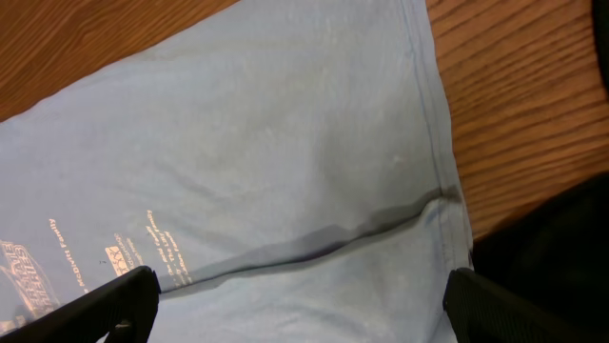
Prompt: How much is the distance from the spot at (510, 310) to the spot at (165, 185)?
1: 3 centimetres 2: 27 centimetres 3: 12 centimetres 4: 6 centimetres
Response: 2

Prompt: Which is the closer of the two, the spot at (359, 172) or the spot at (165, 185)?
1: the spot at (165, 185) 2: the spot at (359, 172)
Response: 2

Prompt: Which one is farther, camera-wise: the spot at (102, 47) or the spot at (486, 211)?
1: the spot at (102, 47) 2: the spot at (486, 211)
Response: 1

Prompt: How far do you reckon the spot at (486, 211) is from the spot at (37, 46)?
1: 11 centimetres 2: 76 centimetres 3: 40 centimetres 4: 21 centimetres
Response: 3

